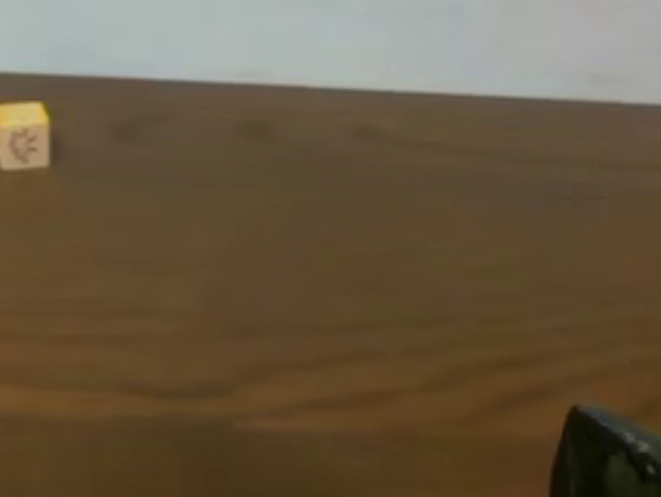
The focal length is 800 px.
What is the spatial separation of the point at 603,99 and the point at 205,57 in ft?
1.011

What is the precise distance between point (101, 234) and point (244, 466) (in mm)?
160

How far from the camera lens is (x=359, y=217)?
0.465 m

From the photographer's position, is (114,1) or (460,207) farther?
(114,1)

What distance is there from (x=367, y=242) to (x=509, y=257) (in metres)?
0.075

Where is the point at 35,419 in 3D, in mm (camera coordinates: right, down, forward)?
(-115, 68, 302)

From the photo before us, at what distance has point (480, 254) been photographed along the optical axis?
454 millimetres

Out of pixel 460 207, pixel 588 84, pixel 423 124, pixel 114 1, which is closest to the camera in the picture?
pixel 460 207

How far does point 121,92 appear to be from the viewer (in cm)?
55.4

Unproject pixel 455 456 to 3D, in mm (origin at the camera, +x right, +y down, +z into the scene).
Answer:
(45, 79, 331)

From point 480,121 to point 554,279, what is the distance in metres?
0.187

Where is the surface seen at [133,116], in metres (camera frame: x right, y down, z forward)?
(-0.133, -0.089, 0.527)

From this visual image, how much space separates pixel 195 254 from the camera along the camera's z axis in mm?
411

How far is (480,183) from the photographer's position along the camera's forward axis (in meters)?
0.525

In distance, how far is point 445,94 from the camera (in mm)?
637

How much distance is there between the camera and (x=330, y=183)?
19.50 inches

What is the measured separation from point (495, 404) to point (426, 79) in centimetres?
32.7

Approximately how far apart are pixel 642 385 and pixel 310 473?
0.161 metres

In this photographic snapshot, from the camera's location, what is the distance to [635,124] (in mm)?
638

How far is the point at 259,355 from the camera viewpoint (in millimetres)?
357

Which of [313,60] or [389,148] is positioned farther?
[313,60]

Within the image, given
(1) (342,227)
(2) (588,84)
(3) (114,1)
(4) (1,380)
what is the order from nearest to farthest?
(4) (1,380) < (1) (342,227) < (3) (114,1) < (2) (588,84)

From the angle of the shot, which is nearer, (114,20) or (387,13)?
(114,20)
